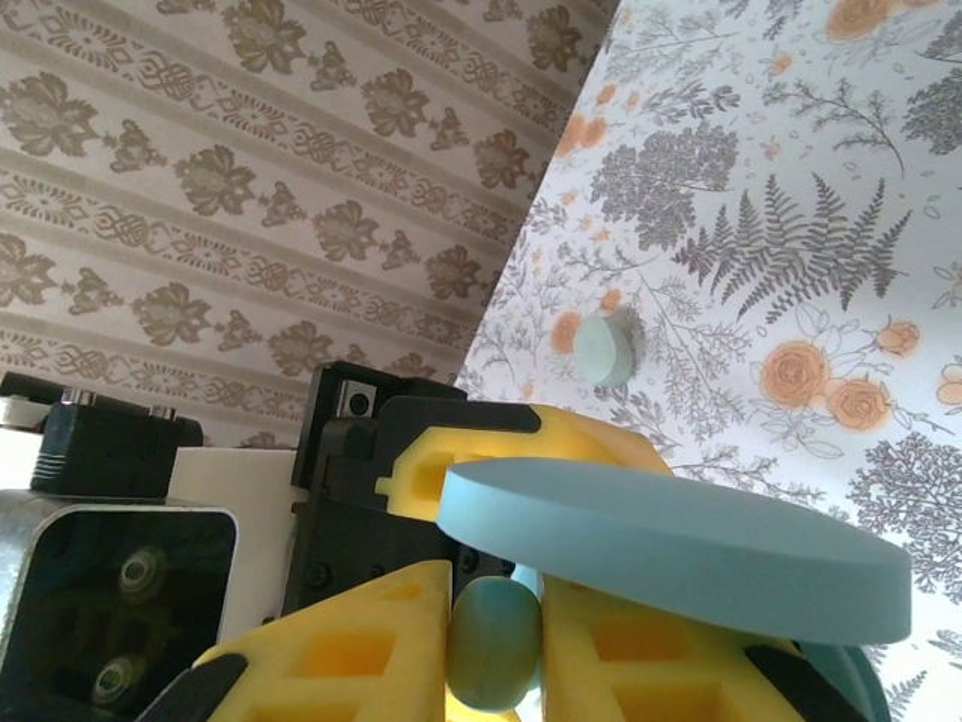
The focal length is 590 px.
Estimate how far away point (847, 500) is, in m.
0.307
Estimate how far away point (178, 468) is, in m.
0.126
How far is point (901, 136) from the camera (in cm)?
32.9
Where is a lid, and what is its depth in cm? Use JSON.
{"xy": [716, 555], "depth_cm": 5.8}
